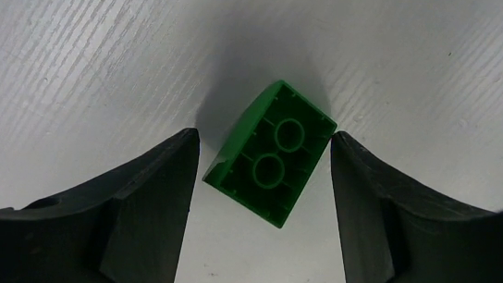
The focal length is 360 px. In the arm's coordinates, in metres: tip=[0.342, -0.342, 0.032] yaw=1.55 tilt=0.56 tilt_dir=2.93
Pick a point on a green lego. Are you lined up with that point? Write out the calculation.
Green lego: at (267, 158)
Spot straight below the gripper: (262, 138)
Gap right in the image ~ 0.001 m
Gap up in the image ~ -0.004 m
Image right, in the arm's axes = (cos(yaw), sin(yaw)) = (cos(1.55), sin(1.55)) = (0.021, 1.000)
Image up, in the arm's axes = (-sin(yaw), cos(yaw)) = (-1.000, 0.021)
Move = gap right * image right + gap up * image up = 0.001 * (0.021, 1.000) + (-0.004) * (-1.000, 0.021) = (0.004, 0.001) m
New position = tip + move = (0.342, -0.342) + (0.004, 0.001) = (0.346, -0.341) m
Distance to move = sqrt(0.004**2 + 0.001**2) = 0.004 m
Lined up (within 0.02 m)? 0.004 < 0.02, so yes
